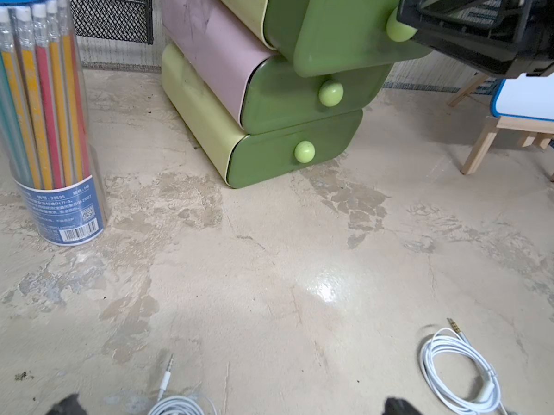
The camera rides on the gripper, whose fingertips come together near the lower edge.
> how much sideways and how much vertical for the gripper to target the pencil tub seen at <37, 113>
left by 125 mm, up by 65 mm
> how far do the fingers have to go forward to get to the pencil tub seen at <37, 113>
145 mm
